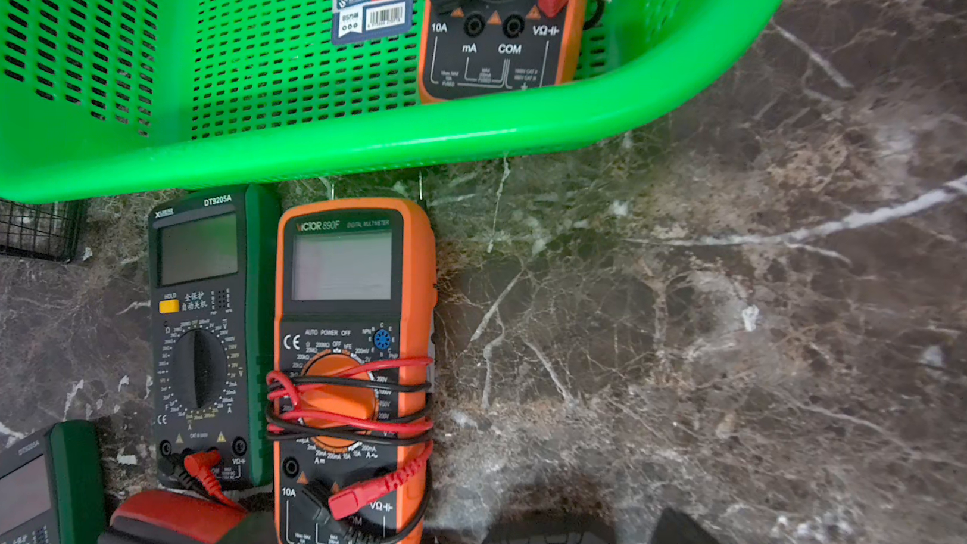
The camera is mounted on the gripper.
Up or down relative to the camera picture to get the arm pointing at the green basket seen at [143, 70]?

up

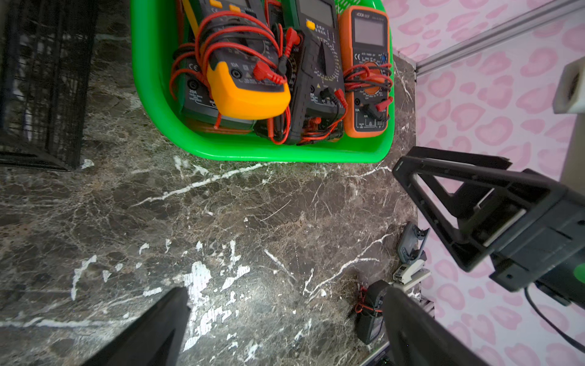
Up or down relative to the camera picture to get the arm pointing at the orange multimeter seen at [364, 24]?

up

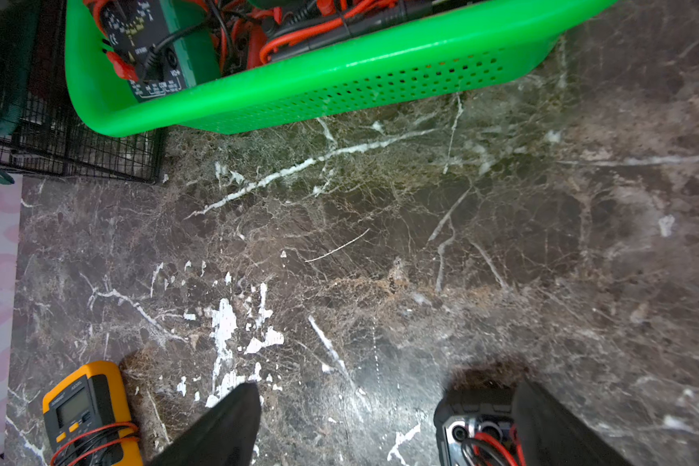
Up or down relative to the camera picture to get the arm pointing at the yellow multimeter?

down

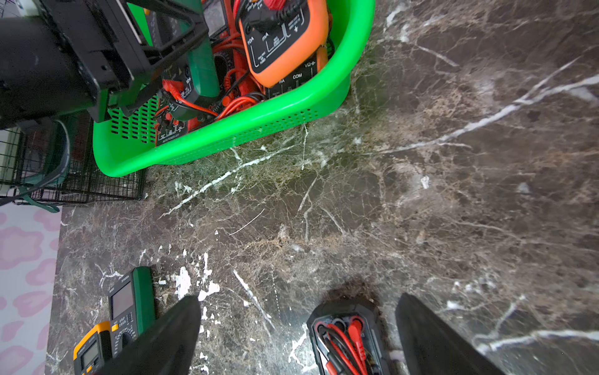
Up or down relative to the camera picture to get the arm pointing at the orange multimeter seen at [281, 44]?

up

